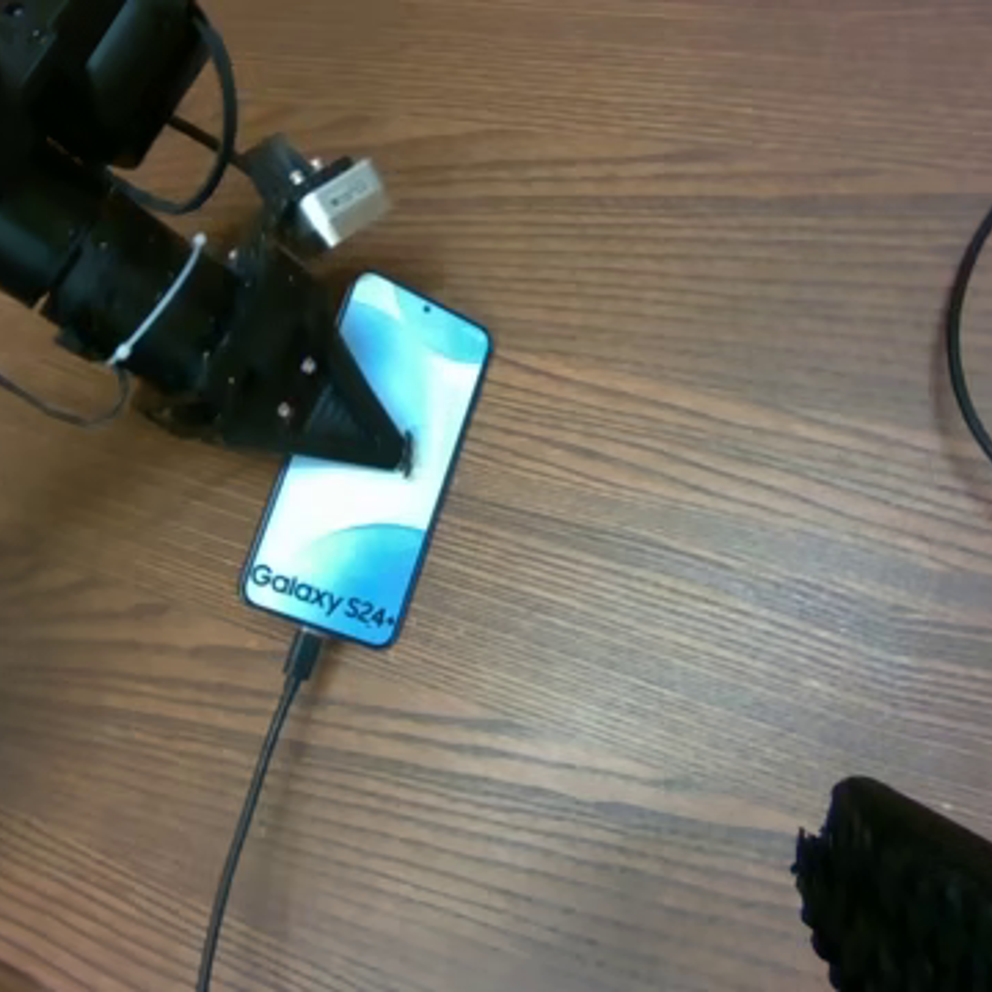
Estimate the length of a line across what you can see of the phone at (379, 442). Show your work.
Actual size: about 16.2 cm
Edge pixels: (312, 625), (432, 302)
Size in pixels = sqrt((432 - 312)^2 + (625 - 302)^2) = 345 px
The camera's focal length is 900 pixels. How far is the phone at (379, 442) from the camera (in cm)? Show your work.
Distance from the camera = focal length * actual size / size in pixels = 900 * 16.2 / 345 = 42.3 cm
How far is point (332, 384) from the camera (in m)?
0.37
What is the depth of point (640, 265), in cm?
42.1
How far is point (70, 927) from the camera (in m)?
0.42
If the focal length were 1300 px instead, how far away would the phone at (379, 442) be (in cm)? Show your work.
Distance from the camera = focal length * actual size / size in pixels = 1300 * 16.2 / 345 = 61.0 cm
